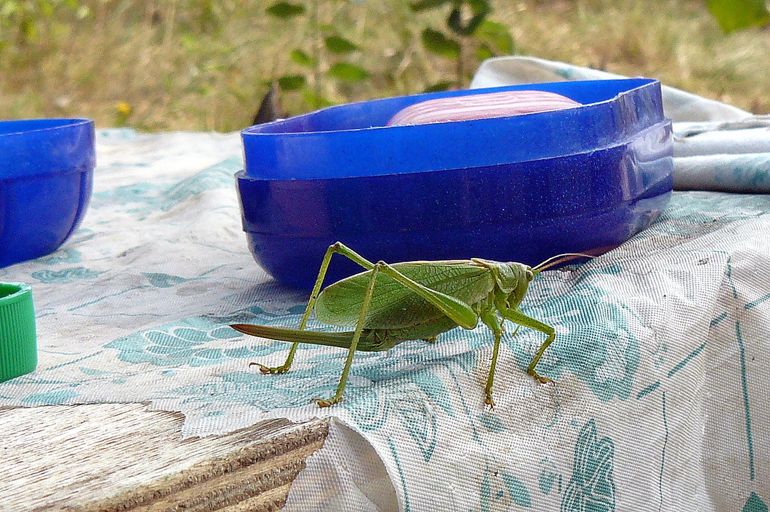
At its longest, the green katydid near (412, 307) measures roughly fifty-seven millimetres.
Seen from the camera, of the blue plastic bowl near (455, 180) and the green katydid near (412, 307) the further one is the blue plastic bowl.
